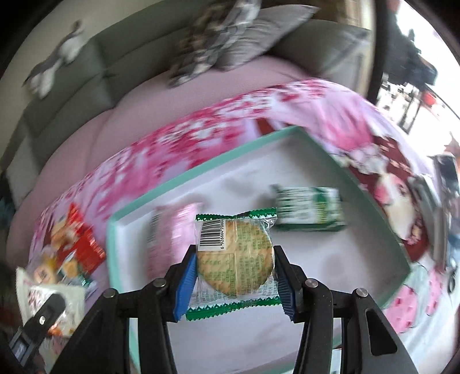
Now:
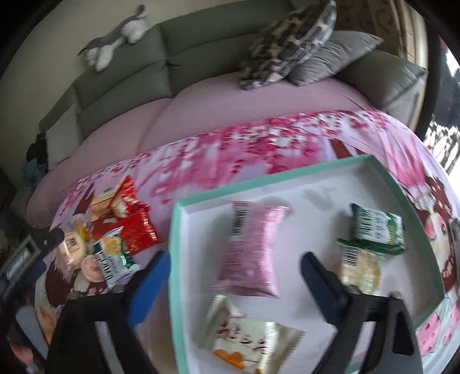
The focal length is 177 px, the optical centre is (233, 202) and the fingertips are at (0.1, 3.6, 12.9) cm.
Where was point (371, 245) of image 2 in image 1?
[296, 227]
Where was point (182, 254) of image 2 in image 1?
[121, 266]
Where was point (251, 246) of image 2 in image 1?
[162, 250]
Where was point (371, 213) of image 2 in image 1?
[291, 192]
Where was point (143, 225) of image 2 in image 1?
[90, 246]
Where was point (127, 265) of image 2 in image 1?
[86, 284]
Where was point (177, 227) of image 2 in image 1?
[113, 242]
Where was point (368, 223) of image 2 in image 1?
[288, 204]
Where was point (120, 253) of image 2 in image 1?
[79, 275]
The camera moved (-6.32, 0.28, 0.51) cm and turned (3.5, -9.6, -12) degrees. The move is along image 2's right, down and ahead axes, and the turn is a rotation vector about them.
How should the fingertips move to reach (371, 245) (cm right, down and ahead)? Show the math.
Same point in image 1: (296, 227)
Lens distortion: too large to triangulate
Depth ≈ 13.6 cm
Right of the camera ≈ 14.1 cm
Down from the camera ≈ 4.4 cm
From the fingertips = (right, down, depth) − fingertips = (14.1, 4.4, 13.6) − (0.1, 3.6, 12.9) = (14.0, 0.8, 0.7) cm
Between the fingers? no
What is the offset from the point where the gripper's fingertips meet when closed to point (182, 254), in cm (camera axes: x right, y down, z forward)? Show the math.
Same point in image 1: (121, 266)
Lens distortion: too large to triangulate
Depth ≈ 19.4 cm
Right of the camera ≈ -5.9 cm
Down from the camera ≈ 6.0 cm
From the fingertips = (right, down, depth) − fingertips = (-5.9, 6.0, 19.4) − (0.1, 3.6, 12.9) = (-6.0, 2.4, 6.5) cm
Between the fingers? no
